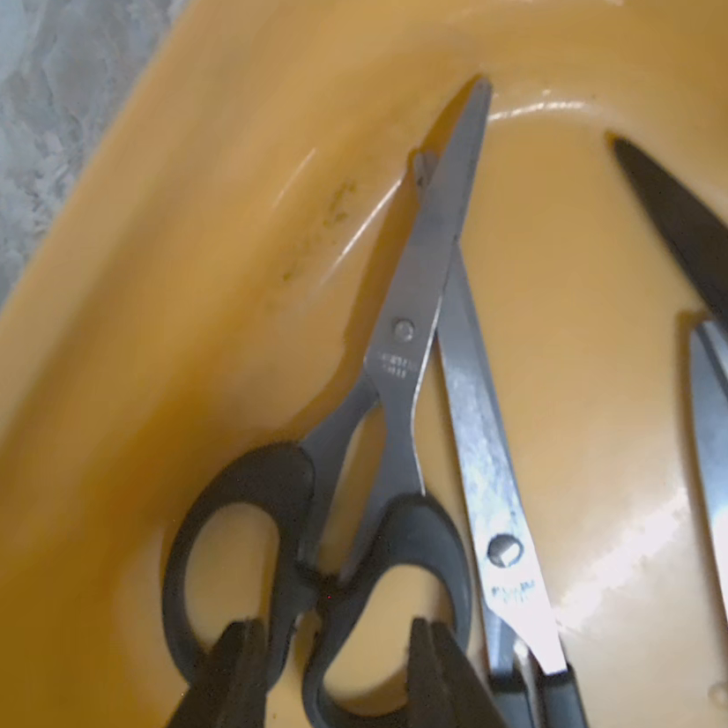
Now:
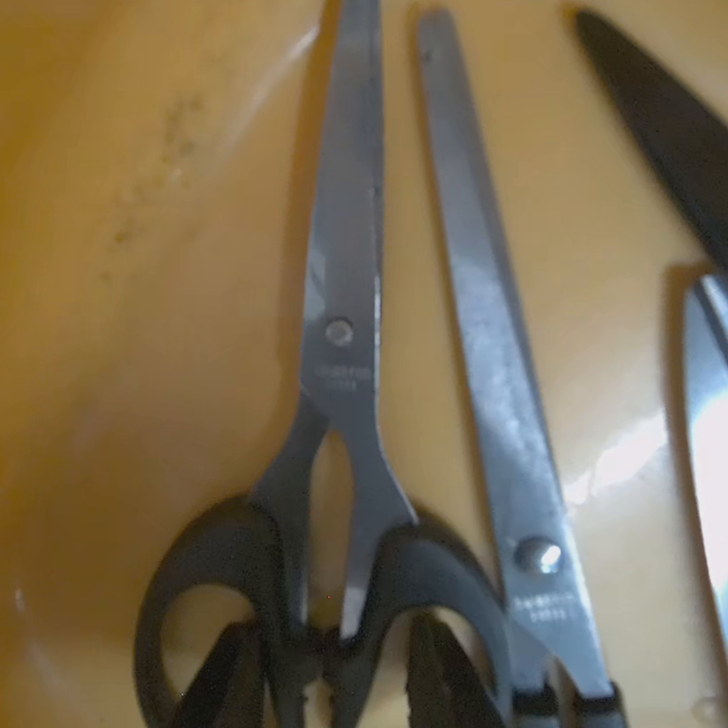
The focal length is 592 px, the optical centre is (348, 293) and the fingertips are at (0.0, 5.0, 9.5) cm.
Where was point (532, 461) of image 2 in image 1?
[498, 471]
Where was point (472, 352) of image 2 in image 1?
[452, 388]
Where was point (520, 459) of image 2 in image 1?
[488, 469]
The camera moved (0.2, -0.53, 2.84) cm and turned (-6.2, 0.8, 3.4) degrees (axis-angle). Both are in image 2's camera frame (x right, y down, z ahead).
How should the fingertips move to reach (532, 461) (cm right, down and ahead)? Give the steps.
Match in image 1: (498, 471)
Lens distortion: small
Corrected for the turn = (498, 471) rotated by (6.2, -0.8, -3.4) degrees = (494, 394)
Parallax in y = 394 - 461 = -67 px
Pixels from centre = 394 - 293 = 101 px
Depth = (focal length * move down - pixels from centre * move ahead) / parallax = (592 * (-0.53) - 101 * 2.84) / (-67) = (-313.76 - 286.84) / (-67) = -600.6 / (-67) = 9.0 cm
Right of the camera = (x - centre x) * depth / focal length = (532 - 348) * 9.0 / 592 = 2.8 cm
Down from the camera = (y - centre y) * depth / focal length = (461 - 293) * 9.0 / 592 = 2.6 cm
From the fingertips = (right, down, depth) - fingertips = (2.8, 2.6, 9.0) - (0.0, 5.0, 9.5) = (2.8, -2.4, -0.5) cm
Would the fingertips close on that exact spot? no
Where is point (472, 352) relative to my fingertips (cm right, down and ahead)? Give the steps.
Match in image 1: (452, 388)
Lens distortion: small, but non-square pixels can throw off triangulation
Estimated depth ~ 9.4 cm
Right of the camera = (x - centre x) * depth / focal length = (472 - 348) * 9.4 / 592 = 2.0 cm
Down from the camera = (y - centre y) * depth / focal length = (352 - 293) * 9.4 / 592 = 0.9 cm
From the fingertips = (right, down, depth) - fingertips = (2.0, 0.9, 9.4) - (0.0, 5.0, 9.5) = (2.0, -4.1, -0.1) cm
Would the fingertips close on that exact spot? no
